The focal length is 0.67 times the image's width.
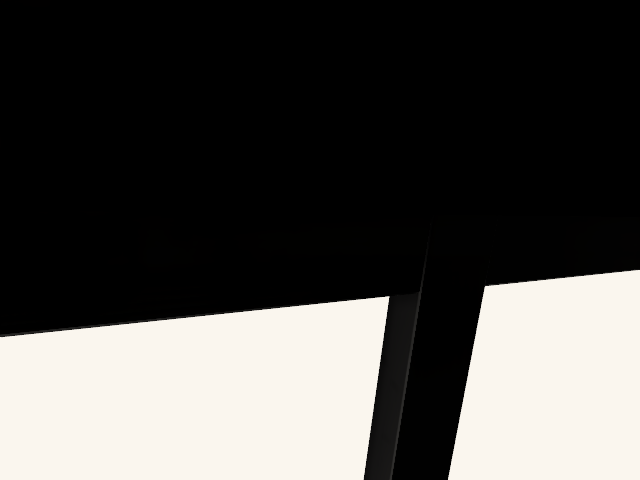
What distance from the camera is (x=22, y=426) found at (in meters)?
0.170

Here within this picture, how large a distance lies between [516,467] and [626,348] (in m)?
0.158

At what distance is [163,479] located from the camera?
0.675 ft

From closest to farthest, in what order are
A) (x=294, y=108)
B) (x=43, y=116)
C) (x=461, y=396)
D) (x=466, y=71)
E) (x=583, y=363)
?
(x=43, y=116), (x=294, y=108), (x=466, y=71), (x=461, y=396), (x=583, y=363)

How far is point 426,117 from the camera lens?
0.149 meters

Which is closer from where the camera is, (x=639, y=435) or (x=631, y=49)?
(x=631, y=49)

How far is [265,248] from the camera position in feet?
0.580

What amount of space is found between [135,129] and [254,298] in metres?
0.091

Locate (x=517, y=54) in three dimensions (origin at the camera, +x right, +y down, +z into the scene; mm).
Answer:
(74, -70, 162)

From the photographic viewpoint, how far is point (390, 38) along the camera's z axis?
135 mm

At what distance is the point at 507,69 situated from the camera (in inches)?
6.36

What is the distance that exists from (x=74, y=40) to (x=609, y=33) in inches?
8.03

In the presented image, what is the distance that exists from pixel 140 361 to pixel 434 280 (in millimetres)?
147

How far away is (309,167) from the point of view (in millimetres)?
132

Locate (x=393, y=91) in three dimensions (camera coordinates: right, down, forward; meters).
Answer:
(0.024, -0.048, 0.140)

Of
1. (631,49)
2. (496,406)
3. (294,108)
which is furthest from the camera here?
(496,406)

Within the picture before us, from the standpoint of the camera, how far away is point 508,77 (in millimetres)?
163

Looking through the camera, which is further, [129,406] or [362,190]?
[129,406]

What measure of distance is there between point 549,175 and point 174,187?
15.8cm

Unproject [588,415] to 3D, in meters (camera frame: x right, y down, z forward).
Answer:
(0.250, 0.163, 0.401)

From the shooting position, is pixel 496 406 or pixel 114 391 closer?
pixel 114 391

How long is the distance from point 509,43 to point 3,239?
184mm

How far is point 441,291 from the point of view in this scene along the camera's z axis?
0.232 m
